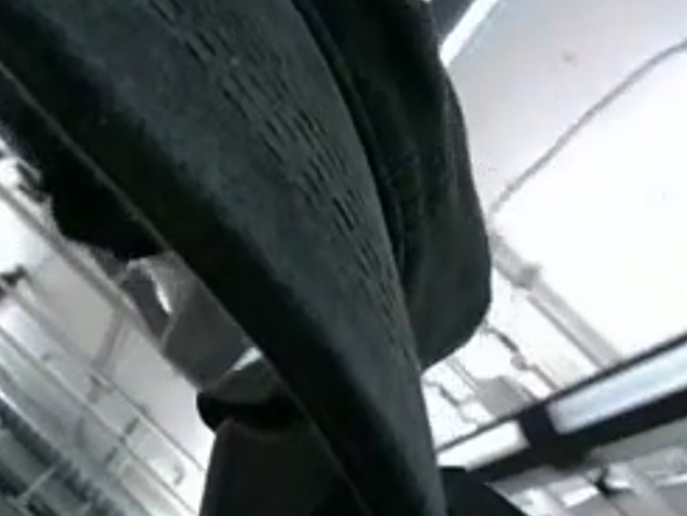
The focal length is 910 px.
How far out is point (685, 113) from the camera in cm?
218.7

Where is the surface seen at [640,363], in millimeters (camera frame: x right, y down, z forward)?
(548, 196, 1667)

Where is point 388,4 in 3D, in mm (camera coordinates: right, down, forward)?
(5, -31, 114)

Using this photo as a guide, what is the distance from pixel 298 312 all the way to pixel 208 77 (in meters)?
0.023

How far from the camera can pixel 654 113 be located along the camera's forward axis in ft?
7.340

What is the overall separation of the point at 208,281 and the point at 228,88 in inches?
0.77

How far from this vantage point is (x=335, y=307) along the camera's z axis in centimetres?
7.9

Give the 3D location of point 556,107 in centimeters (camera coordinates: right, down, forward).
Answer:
(55.4, -38.6, 241.6)

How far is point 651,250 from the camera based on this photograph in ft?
8.158

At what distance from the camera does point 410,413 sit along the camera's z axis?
8.4 cm

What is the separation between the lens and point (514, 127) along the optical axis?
255.7cm

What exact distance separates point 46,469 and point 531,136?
380.9 cm

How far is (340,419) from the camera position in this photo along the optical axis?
0.253ft

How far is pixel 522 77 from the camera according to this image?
2425mm

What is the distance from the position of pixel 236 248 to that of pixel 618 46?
2265 mm

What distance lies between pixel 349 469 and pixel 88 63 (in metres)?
0.039

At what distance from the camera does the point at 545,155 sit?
2529 mm

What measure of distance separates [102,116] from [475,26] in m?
2.358
